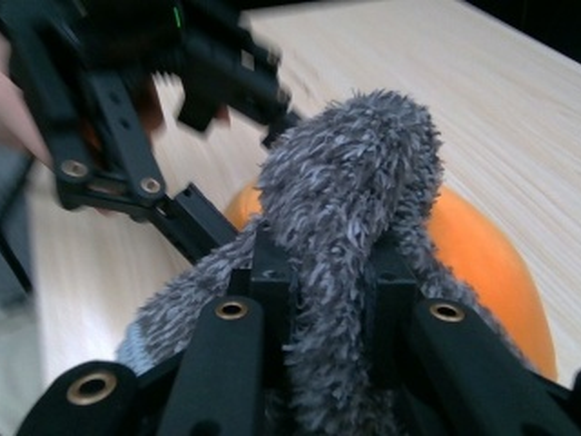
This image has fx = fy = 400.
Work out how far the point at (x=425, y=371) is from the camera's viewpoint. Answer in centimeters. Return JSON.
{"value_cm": 6.3}

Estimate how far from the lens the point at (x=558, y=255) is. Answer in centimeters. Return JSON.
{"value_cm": 28.2}

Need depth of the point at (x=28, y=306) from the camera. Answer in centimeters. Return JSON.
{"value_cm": 33.1}

